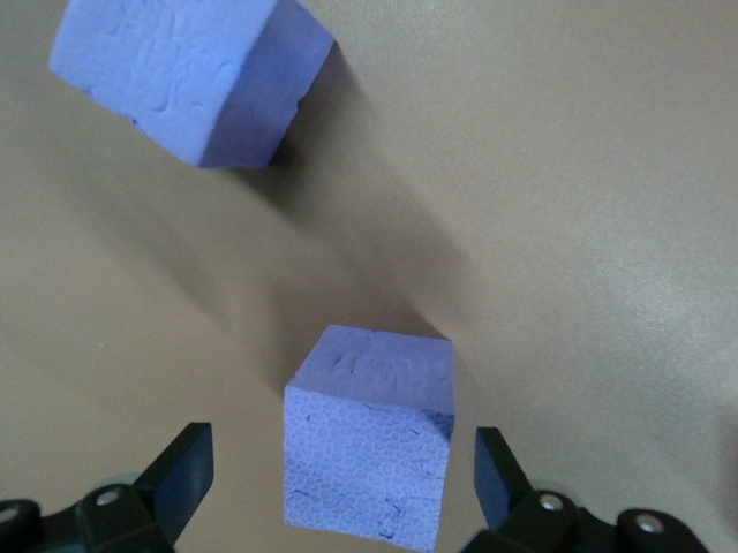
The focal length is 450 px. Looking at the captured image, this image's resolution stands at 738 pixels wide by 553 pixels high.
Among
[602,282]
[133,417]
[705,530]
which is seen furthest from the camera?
[133,417]

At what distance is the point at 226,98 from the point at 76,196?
13.4 centimetres

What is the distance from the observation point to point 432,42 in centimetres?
17.1

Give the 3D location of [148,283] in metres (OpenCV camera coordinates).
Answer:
(-0.114, 0.001, 0.225)

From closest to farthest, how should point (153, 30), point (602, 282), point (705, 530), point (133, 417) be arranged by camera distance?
point (153, 30), point (602, 282), point (705, 530), point (133, 417)

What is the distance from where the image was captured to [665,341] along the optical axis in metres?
0.18

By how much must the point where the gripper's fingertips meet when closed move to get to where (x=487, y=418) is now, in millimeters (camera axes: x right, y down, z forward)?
(64, 3, 46)

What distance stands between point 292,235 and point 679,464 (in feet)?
0.67

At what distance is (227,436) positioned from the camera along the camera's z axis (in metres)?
0.24

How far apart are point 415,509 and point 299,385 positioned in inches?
2.41

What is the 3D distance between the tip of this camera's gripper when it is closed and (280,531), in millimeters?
129

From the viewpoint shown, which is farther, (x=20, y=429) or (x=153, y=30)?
(x=20, y=429)

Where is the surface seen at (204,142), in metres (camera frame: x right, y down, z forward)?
(-0.052, -0.043, 0.138)

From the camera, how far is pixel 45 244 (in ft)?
0.76

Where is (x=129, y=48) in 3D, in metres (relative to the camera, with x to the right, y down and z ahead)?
(-0.074, -0.071, 0.135)

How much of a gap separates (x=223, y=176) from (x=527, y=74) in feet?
0.44

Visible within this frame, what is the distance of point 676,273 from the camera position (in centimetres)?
17.7

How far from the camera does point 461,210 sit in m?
0.19

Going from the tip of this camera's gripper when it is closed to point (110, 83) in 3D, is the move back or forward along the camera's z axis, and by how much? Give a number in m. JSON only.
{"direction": "back", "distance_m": 0.025}

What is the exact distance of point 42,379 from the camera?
25.7 cm

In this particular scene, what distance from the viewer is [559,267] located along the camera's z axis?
0.608 feet

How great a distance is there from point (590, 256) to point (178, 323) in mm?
197

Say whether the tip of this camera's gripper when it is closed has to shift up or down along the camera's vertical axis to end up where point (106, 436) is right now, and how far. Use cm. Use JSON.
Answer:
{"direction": "down", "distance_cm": 2.8}

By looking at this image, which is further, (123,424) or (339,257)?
(123,424)

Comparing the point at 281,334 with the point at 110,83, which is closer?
the point at 110,83

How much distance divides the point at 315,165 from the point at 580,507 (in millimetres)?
155

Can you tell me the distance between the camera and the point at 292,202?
0.20 metres
